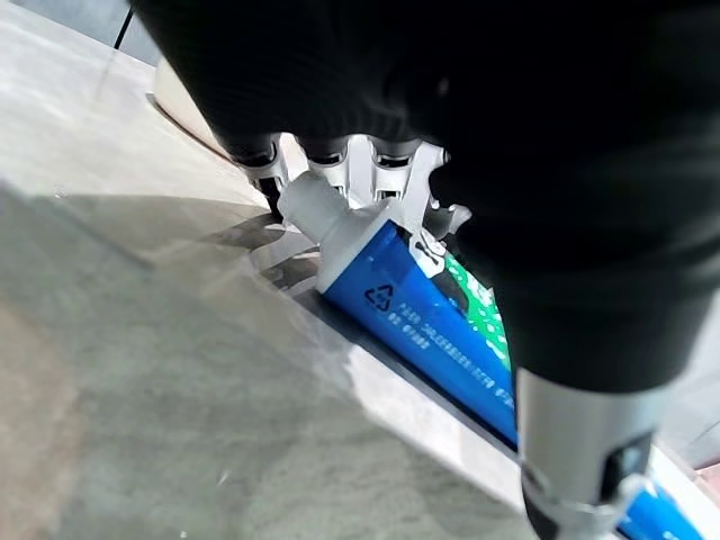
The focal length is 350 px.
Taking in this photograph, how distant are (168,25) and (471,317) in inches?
4.81

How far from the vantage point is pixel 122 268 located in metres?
0.081

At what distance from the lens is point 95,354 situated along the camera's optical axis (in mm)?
84

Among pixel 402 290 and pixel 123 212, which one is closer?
pixel 123 212

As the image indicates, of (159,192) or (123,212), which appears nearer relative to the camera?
(123,212)

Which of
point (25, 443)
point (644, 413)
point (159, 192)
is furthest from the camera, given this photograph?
point (159, 192)

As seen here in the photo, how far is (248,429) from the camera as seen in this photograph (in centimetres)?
9.3

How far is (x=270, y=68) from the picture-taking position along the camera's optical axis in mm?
62

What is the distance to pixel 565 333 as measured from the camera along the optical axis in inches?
2.03

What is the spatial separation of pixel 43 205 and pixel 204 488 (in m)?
0.079

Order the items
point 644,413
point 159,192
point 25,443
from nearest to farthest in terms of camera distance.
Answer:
point 644,413, point 25,443, point 159,192

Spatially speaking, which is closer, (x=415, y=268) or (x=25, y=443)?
(x=25, y=443)

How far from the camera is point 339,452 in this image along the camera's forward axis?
0.098m

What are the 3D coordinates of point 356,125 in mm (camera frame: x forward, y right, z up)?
(78, -2, 36)

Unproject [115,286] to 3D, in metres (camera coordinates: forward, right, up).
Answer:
(0.083, -0.059, 0.001)

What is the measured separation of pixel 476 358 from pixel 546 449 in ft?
0.214

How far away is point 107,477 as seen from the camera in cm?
9.2

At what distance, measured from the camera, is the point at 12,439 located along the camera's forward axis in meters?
0.087

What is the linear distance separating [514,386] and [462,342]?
0.191ft

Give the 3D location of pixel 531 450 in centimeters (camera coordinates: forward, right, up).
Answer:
(7.8, 3.7, -3.6)

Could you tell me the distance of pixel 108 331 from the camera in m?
0.085

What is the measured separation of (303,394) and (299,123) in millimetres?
67

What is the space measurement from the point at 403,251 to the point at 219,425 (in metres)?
0.087
